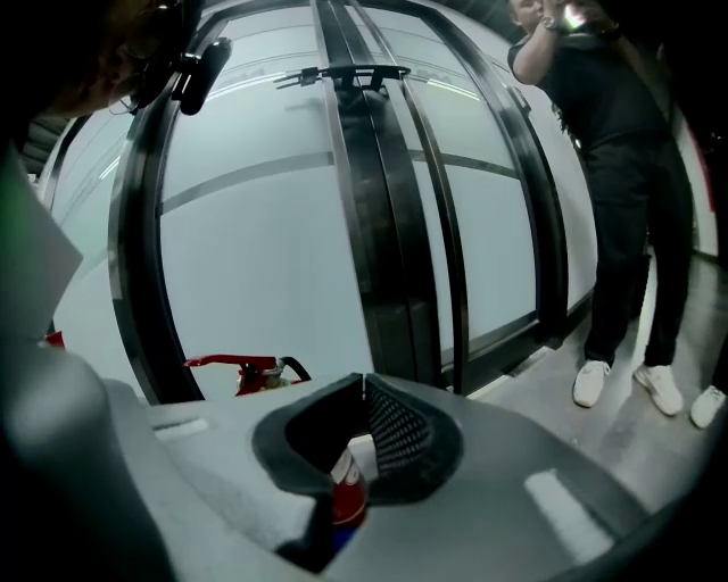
Q1. I'd like the distance from the camera to the spot at pixel [452, 358]. No need to be exact.
A1. Close to 0.52 m.

Q2. Is the spot at pixel [385, 317] less than 1 m away from where the picture was taken? (yes/no)
A2. yes

Q3. i need the depth for the spot at pixel [334, 337]
No need to be exact.
A3. It's roughly 0.45 m from the lens.

Q4. What is the distance between the camera and the spot at pixel [365, 271]? No need to be exact.
A4. The camera is 0.38 m from the spot at pixel [365, 271].

